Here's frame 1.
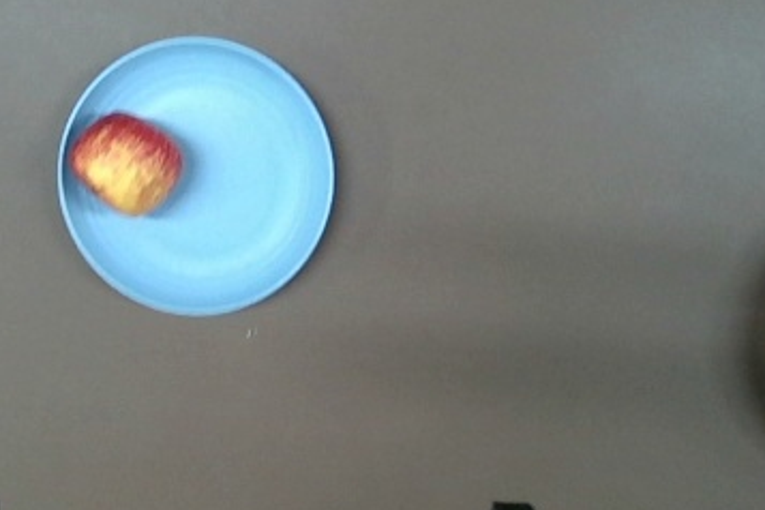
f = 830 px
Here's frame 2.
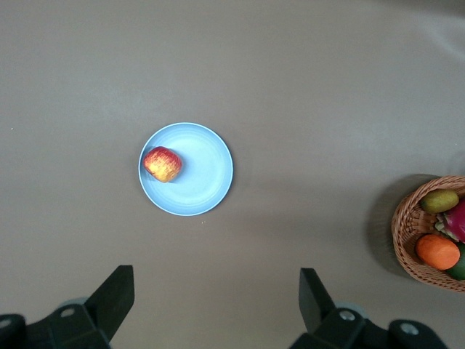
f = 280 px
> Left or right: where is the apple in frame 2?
left
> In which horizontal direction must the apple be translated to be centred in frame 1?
right
